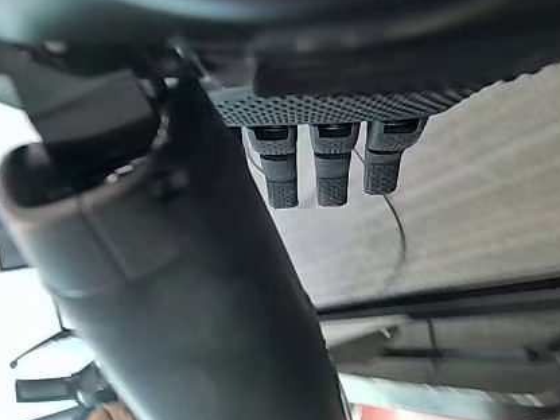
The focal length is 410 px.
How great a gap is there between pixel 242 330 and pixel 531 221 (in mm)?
755

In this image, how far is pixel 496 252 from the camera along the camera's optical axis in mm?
736

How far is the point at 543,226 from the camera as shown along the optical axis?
0.658 meters

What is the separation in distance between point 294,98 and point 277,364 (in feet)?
0.155

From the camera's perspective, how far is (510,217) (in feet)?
2.314

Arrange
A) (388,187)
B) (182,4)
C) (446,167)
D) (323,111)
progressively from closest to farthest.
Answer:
(182,4) < (323,111) < (388,187) < (446,167)

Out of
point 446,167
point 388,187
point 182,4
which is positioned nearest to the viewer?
point 182,4

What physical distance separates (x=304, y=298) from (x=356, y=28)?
0.141 feet

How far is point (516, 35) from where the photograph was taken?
5.0cm

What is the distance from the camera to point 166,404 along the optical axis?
0.060m

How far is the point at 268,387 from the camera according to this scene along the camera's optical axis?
0.062 m

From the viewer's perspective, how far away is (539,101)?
64.4 centimetres

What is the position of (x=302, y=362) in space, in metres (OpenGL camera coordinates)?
(0.004, -0.025, -0.066)

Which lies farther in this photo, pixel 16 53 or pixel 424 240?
pixel 424 240

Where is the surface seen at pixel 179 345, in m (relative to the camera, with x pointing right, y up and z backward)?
(-0.014, -0.019, -0.056)

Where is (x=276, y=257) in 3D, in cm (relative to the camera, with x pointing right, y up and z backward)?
(-0.1, -0.8, -6.4)

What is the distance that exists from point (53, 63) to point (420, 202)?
893mm

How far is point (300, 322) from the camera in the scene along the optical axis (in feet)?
0.218

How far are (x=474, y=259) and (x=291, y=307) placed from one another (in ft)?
2.674

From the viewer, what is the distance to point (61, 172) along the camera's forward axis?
2.17 inches

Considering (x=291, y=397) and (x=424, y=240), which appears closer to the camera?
(x=291, y=397)

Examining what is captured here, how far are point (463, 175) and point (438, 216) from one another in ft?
0.344
